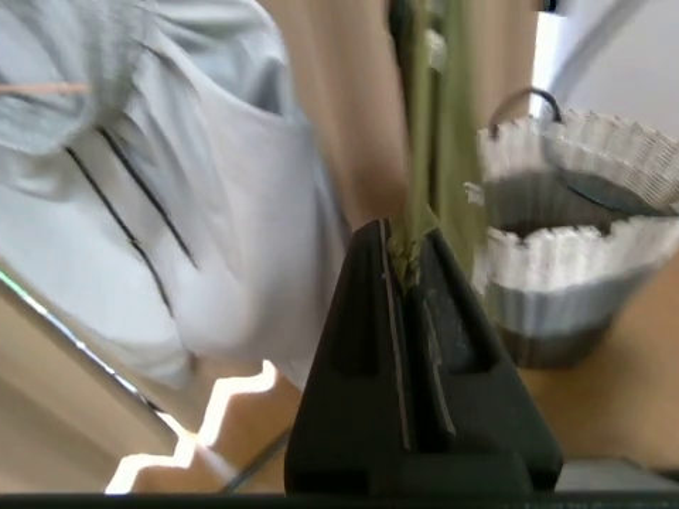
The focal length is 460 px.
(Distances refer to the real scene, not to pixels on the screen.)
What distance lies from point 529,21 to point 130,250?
41.70 inches

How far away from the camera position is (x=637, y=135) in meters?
0.81

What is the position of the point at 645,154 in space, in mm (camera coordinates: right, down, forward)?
(563, -184, 817)

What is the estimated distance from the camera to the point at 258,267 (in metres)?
0.41

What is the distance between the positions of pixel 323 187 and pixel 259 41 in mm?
122

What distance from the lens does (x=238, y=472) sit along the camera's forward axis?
1.00 m

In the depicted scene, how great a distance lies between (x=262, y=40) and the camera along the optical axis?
30.5 centimetres

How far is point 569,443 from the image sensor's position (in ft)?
2.97

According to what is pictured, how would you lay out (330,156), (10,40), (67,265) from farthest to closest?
1. (330,156)
2. (67,265)
3. (10,40)

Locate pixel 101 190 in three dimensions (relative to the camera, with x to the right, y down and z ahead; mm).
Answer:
(-218, -59, 432)

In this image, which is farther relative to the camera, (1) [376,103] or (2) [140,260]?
(1) [376,103]

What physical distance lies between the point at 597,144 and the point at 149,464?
45.32 inches

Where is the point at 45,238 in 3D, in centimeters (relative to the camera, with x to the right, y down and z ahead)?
(-31.7, -1.8, 51.0)

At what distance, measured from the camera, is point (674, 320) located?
1.04 m

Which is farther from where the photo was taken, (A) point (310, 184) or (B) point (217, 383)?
(B) point (217, 383)

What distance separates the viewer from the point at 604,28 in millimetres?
1152

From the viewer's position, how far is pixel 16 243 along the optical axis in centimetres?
49.4

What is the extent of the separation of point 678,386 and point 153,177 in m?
1.09

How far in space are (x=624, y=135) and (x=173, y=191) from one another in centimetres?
79.9

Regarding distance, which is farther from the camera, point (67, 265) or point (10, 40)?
point (67, 265)

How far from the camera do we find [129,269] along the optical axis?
0.54 m

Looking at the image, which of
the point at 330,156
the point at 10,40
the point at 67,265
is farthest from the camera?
the point at 330,156

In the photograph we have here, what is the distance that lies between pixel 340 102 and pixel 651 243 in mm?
606
